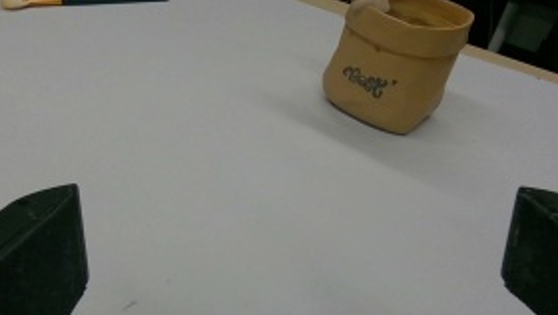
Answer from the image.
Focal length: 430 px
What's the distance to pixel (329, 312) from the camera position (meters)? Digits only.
0.188
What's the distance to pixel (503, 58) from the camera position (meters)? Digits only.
0.484
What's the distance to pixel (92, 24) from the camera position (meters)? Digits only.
0.398
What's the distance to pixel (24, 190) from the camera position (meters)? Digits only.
0.223
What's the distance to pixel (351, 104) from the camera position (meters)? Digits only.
0.308
